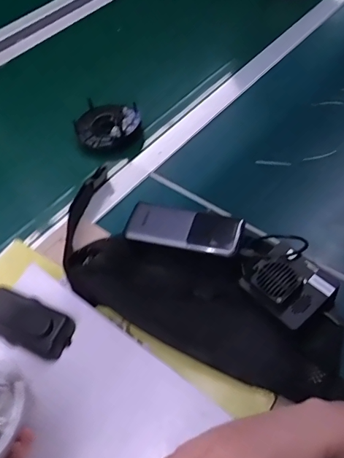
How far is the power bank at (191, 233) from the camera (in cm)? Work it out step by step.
Edges: (128, 219), (240, 239)
Real size ≈ 12.5 cm
Size in pixels = √((240 − 128)² + (239 − 219)²) = 114 px
Focal length ≈ 420 px
Distance = focal length × real size ÷ size in pixels = 420 × 12.5 ÷ 114 = 46.1 cm
